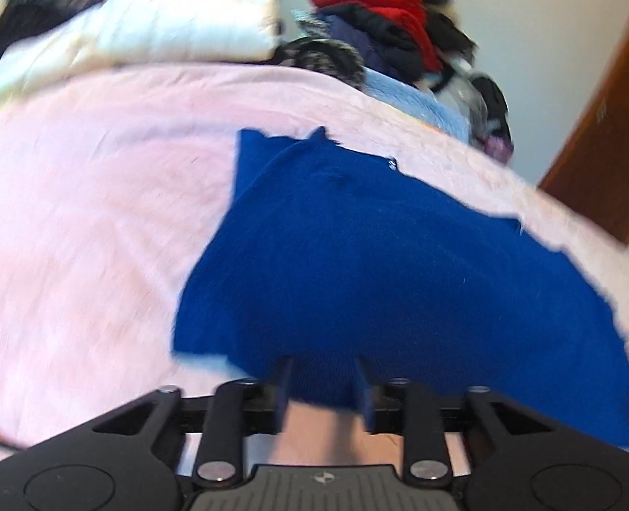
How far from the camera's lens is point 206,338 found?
0.16 m

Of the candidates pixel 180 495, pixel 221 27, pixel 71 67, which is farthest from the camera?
pixel 221 27

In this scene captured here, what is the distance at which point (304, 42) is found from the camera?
62.2cm

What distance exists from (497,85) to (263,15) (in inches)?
77.30

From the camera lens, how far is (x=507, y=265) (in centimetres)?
29.1

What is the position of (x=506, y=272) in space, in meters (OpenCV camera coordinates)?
(0.165, 0.013, 0.280)

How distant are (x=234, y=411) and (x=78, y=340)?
0.11 metres

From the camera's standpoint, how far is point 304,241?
221 millimetres

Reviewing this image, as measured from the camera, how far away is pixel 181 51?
0.45 m

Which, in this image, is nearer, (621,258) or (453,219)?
(453,219)

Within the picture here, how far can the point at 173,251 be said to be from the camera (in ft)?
0.66

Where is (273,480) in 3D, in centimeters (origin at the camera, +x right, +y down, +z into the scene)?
(-0.8, 4.0, 5.5)

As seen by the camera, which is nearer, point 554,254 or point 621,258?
point 554,254

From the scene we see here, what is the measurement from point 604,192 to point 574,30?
1118mm

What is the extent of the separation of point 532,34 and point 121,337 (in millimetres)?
2446

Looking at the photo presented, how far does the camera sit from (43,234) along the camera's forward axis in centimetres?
17.2

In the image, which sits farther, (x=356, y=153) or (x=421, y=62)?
(x=421, y=62)

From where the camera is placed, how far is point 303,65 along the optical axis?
0.62m

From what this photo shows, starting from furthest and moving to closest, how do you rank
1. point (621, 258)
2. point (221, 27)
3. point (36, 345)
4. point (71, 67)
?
point (621, 258), point (221, 27), point (71, 67), point (36, 345)

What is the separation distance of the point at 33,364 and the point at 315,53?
2.144ft

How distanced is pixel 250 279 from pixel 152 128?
0.20 meters

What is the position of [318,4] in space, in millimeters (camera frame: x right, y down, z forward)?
(10, -1267, 1505)

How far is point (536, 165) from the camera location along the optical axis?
203.1 cm
